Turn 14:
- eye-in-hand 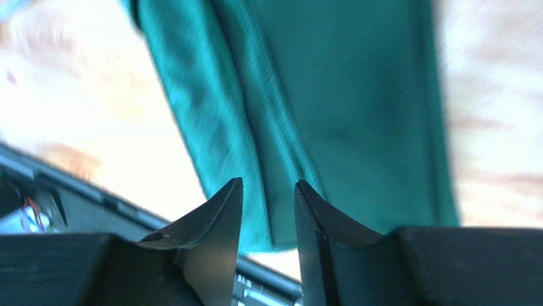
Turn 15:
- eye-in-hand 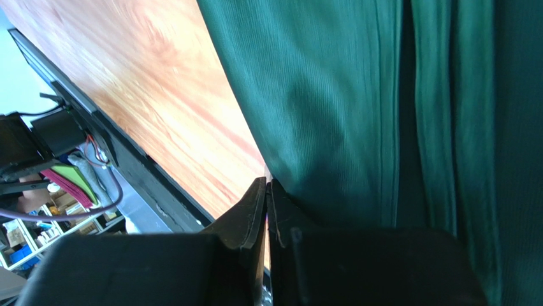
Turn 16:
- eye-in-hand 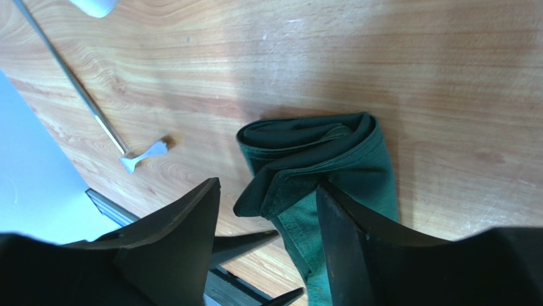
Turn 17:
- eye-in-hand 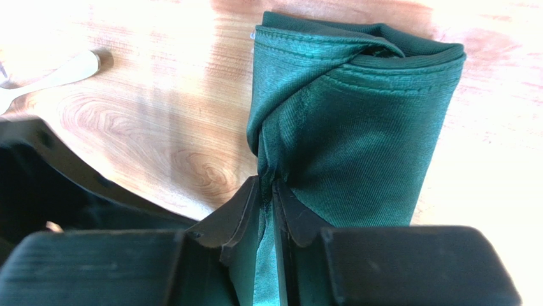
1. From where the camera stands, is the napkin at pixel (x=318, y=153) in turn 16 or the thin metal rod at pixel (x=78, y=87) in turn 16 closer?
Measured from the camera, the closer of the napkin at pixel (x=318, y=153) in turn 16 and the thin metal rod at pixel (x=78, y=87) in turn 16 is the napkin.
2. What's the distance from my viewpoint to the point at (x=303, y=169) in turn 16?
By my estimate, the point at (x=303, y=169) in turn 16 is 13.1 cm from the camera.
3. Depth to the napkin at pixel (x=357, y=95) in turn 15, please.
The distance from the camera to the napkin at pixel (x=357, y=95) in turn 15 is 8.9 cm.
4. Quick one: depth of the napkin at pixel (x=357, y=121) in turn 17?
The distance from the camera to the napkin at pixel (x=357, y=121) in turn 17 comes out to 11.7 cm.
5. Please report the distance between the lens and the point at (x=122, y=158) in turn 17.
The camera is separated from the point at (x=122, y=158) in turn 17 by 20.1 cm.
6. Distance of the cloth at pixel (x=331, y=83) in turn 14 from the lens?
The cloth at pixel (x=331, y=83) in turn 14 has a depth from the camera of 15.8 cm.
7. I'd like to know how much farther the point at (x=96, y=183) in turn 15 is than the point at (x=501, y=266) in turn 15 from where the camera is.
Measured from the camera, the point at (x=96, y=183) in turn 15 sits behind the point at (x=501, y=266) in turn 15 by 75.0 cm.
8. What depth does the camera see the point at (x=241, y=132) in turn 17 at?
From the lens, the point at (x=241, y=132) in turn 17 is about 15.4 cm away.
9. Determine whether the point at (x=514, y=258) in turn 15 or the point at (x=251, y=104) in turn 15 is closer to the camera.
Weighing the point at (x=514, y=258) in turn 15 against the point at (x=251, y=104) in turn 15 for camera distance, the nearer is the point at (x=514, y=258) in turn 15.
